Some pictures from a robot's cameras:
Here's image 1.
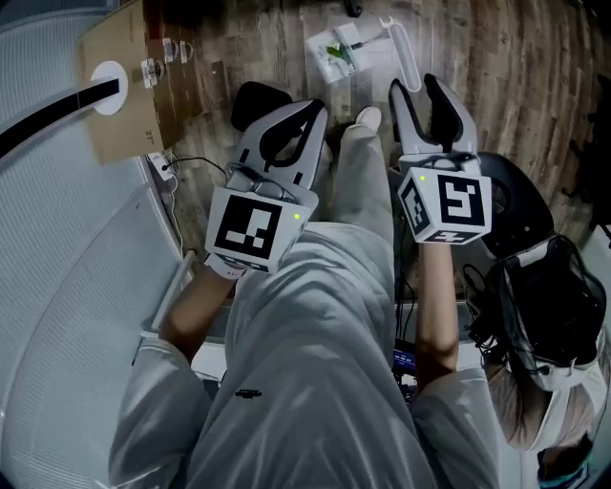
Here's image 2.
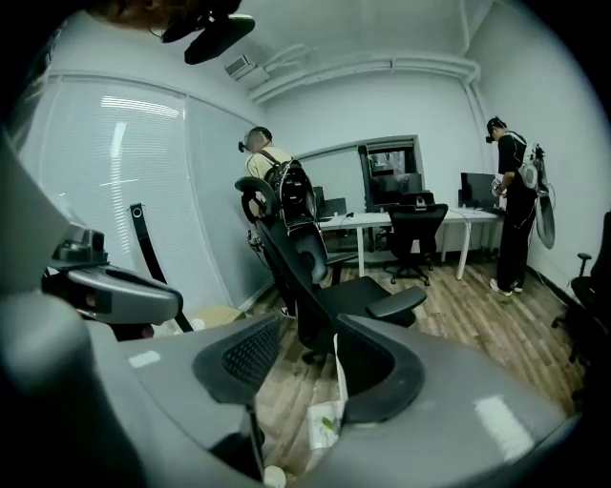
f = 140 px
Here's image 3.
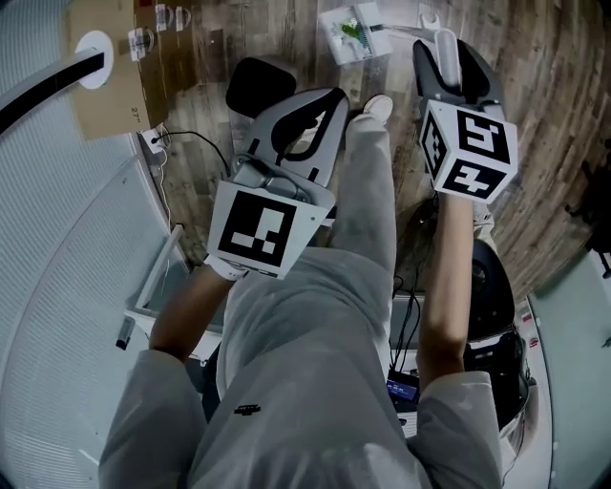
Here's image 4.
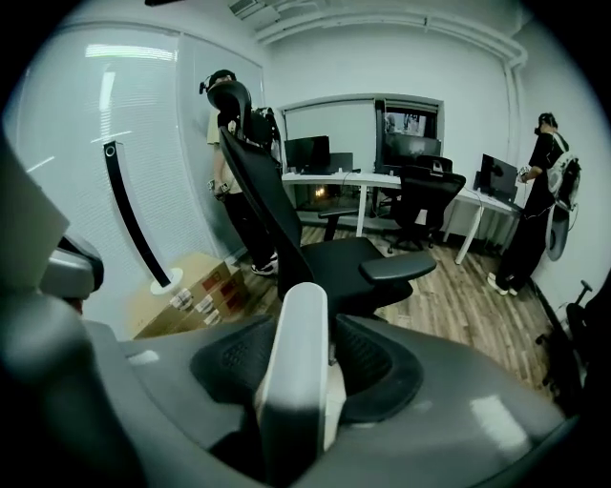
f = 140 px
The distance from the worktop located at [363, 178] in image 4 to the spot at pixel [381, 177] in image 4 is 0.24 meters.
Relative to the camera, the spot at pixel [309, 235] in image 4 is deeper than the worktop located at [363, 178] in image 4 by 0.64 meters.
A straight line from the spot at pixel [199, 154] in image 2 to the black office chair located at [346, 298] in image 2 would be 1.72 meters long.
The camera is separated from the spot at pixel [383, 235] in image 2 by 2.61 meters.
